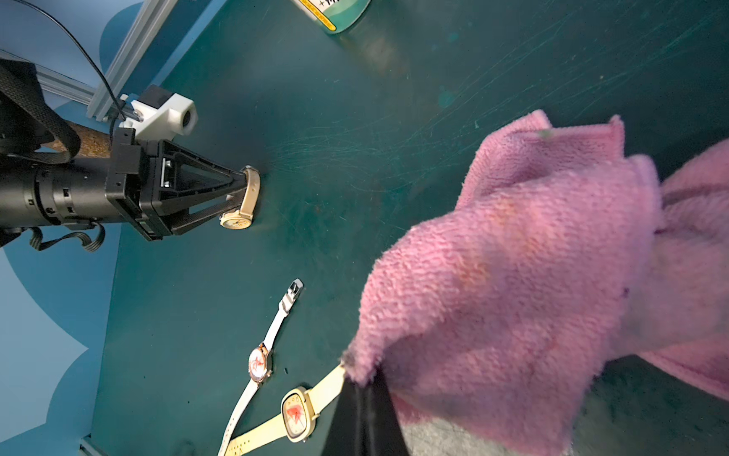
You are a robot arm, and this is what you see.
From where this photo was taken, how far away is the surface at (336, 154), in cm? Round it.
It's 27 cm away.

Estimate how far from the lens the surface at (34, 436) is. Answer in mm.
I'd estimate 533 mm.

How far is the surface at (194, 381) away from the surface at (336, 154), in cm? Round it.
It's about 32 cm.

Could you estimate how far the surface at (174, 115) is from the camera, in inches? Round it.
Looks like 11 in.

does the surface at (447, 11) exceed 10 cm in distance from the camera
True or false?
True

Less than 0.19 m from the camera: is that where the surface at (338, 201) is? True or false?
False

